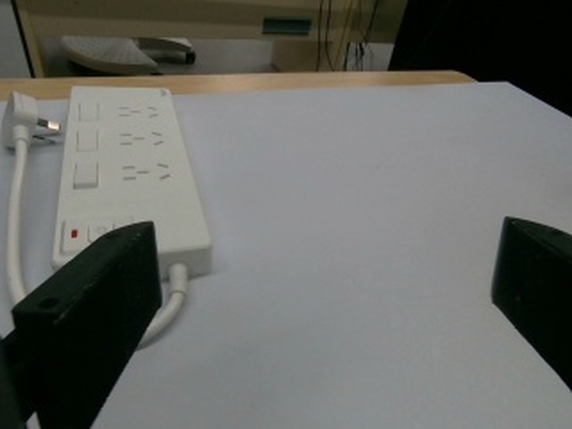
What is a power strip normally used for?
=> It is used to supply electricity to several devices from one wall outlet.
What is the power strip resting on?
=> The power strip is on a table with a pale, whitish top.
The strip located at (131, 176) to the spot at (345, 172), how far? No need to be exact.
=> Close to 19 cm.
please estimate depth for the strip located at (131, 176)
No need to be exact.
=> Maybe 27 cm.
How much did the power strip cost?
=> Can't tell from the photo.
